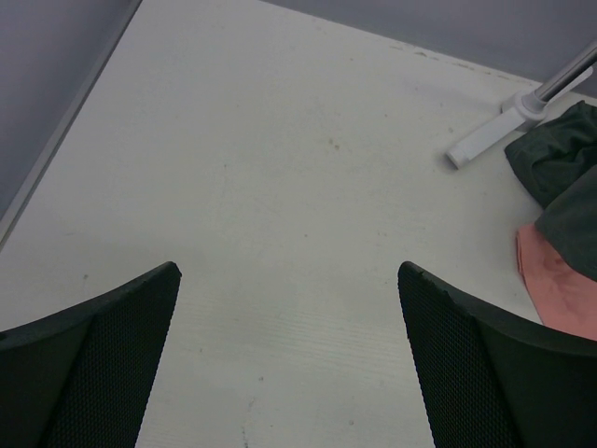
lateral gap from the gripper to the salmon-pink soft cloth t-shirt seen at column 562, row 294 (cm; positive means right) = 31.6
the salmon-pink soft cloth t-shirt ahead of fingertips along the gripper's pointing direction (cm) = 14.2
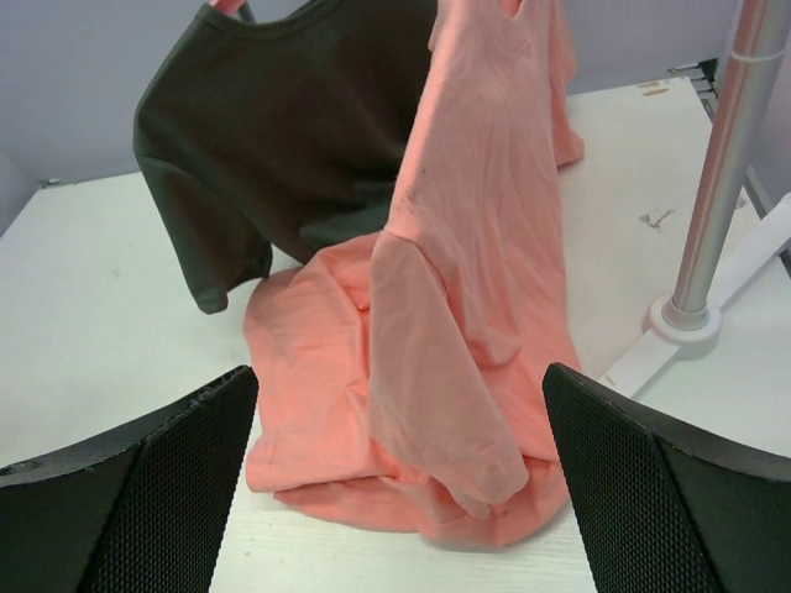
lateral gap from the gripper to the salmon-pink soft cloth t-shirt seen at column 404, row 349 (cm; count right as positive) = 0.1
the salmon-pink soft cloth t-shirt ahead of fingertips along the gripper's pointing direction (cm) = 5.5
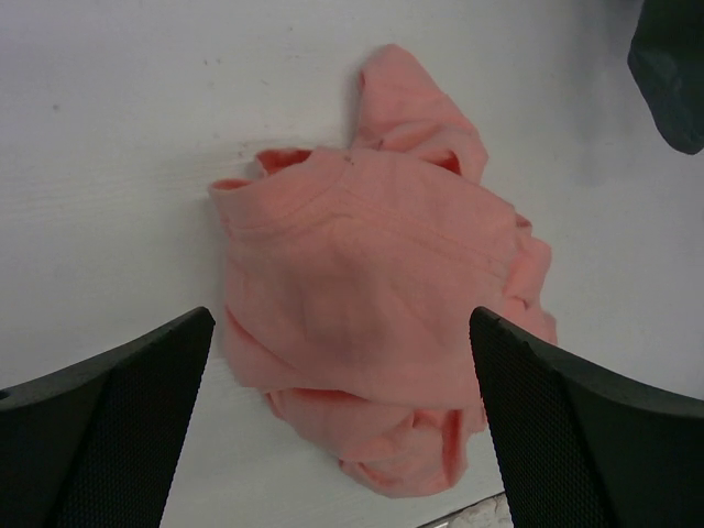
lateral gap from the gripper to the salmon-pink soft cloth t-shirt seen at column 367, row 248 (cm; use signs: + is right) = 1.3
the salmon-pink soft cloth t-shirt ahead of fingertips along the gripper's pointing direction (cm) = 6.0
